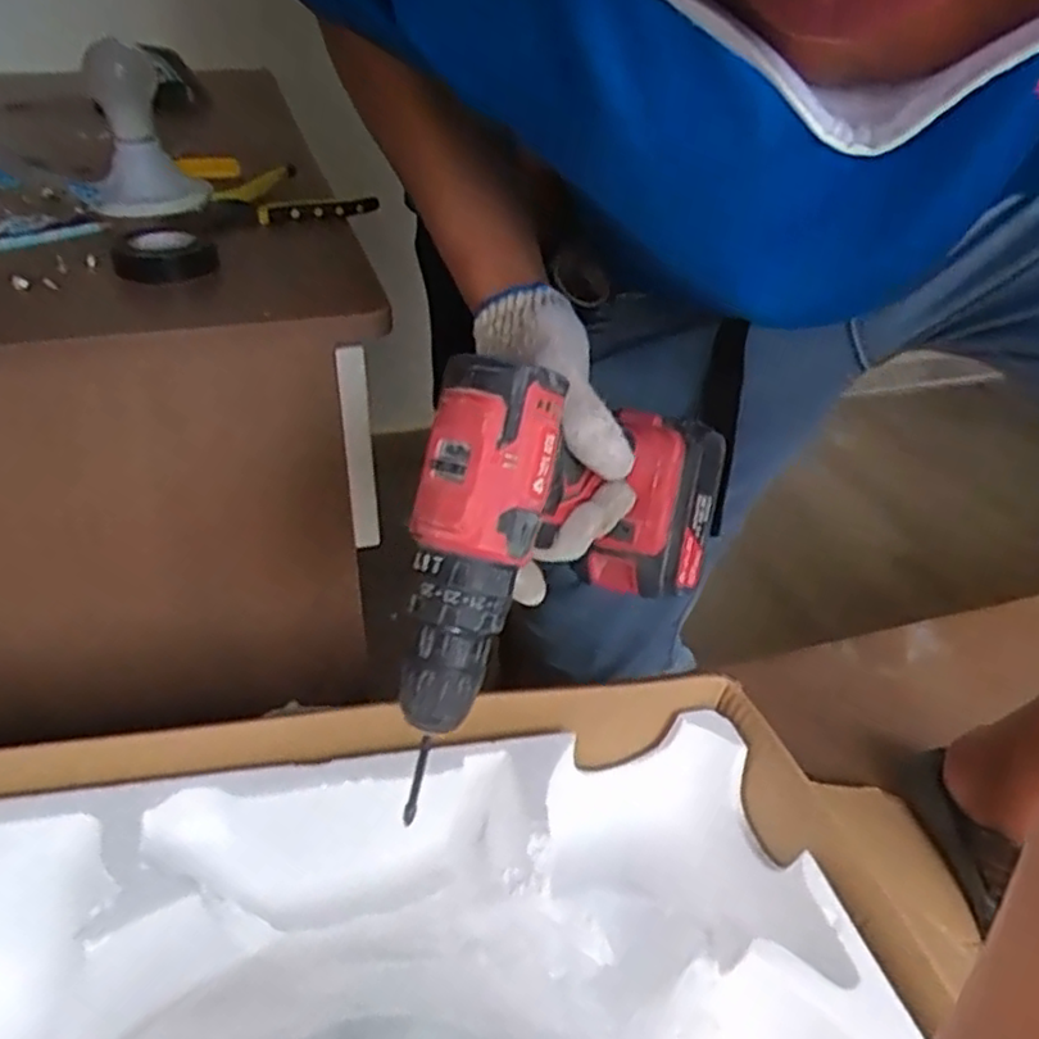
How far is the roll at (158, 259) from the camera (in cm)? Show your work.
Opposite edges: (111, 260), (218, 251)
Actual size ≈ 7.3 cm
Size in the image = √((218 - 111)² + (260 - 251)²) = 107 px
Focal length ≈ 820 px
Depth = focal length × actual size / size in the image = 820 × 7.3 / 107 = 55.9 cm
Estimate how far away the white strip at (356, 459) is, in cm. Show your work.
Opposite edges: (349, 346), (369, 548)
Actual size ≈ 14.0 cm
Size in the image = √((369 - 349)² + (548 - 346)²) = 203 px
Depth = focal length × actual size / size in the image = 820 × 14.0 / 203 = 56.6 cm
